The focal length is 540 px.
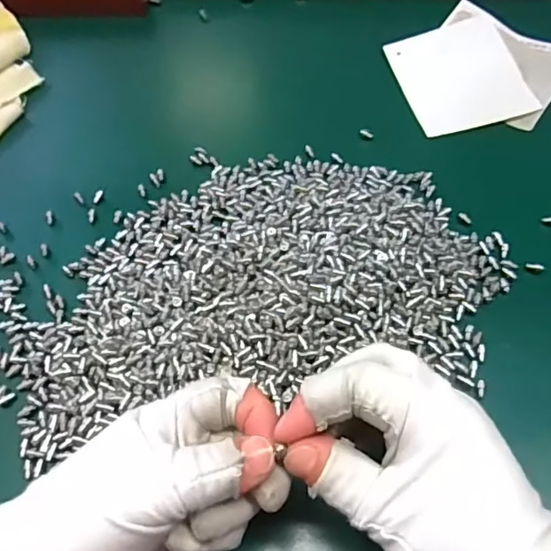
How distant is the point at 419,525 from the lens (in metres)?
0.188

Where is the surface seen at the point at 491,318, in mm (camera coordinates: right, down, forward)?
(129, 26, 319)

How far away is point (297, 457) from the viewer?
0.211 m

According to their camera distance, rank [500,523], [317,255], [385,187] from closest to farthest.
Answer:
[500,523] < [317,255] < [385,187]

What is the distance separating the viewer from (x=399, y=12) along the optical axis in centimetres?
48.8

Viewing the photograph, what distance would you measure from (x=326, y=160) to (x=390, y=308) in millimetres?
136

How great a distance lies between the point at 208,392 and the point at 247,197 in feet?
0.601

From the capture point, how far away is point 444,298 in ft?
1.064

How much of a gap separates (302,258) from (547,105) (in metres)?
0.231

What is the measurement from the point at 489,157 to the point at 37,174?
1.084ft

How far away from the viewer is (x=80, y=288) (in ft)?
1.141

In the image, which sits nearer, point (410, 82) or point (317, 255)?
point (317, 255)

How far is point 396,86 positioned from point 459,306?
0.680ft

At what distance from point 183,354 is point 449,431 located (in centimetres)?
15.8

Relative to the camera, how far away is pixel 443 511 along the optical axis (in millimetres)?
187

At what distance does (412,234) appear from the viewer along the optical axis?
0.343 m

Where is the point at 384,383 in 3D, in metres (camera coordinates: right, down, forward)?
(0.042, 0.042, 0.207)

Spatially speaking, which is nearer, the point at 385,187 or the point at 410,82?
the point at 385,187

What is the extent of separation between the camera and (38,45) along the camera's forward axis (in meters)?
0.495

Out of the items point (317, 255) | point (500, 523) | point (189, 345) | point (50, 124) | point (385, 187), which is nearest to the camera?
point (500, 523)

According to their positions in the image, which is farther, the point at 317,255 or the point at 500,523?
the point at 317,255

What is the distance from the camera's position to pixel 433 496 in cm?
18.9

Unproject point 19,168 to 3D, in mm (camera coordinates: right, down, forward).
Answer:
(-191, -79, 417)
